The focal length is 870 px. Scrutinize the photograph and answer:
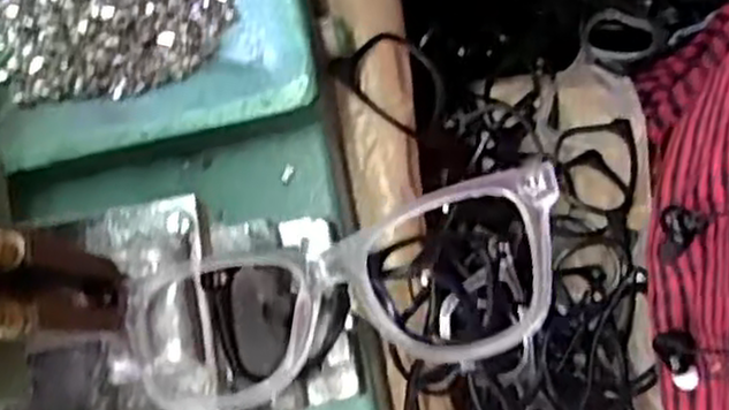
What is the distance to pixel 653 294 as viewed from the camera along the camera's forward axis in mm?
415

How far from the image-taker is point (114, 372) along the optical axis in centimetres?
27.2

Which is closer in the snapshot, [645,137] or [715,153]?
[715,153]

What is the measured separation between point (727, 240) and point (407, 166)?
180 mm

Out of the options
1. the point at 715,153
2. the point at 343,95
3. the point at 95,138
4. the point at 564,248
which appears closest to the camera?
the point at 715,153

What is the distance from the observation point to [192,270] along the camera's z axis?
0.908ft

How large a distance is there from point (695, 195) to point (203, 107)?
22.1cm

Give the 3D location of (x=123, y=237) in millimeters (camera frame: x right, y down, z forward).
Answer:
(-81, 11, 292)

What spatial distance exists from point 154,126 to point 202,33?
5.1 centimetres

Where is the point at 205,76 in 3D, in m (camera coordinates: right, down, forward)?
(-0.075, -0.061, 0.414)

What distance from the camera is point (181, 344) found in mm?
272

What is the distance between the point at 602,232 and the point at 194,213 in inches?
11.03

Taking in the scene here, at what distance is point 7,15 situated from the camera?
434 mm

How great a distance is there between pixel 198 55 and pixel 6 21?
10.1cm

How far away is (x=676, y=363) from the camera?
0.38 m

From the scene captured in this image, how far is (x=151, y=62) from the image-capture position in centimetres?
42.0

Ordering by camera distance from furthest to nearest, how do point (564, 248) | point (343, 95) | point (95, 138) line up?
1. point (564, 248)
2. point (343, 95)
3. point (95, 138)

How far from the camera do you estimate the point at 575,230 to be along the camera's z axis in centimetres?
50.3

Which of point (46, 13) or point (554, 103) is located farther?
point (554, 103)

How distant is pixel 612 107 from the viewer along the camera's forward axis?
0.55 metres

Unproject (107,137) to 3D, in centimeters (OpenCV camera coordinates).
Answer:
(-12.1, -3.2, 41.0)

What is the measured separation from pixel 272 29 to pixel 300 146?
2.26 inches

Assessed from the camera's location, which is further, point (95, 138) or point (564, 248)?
point (564, 248)
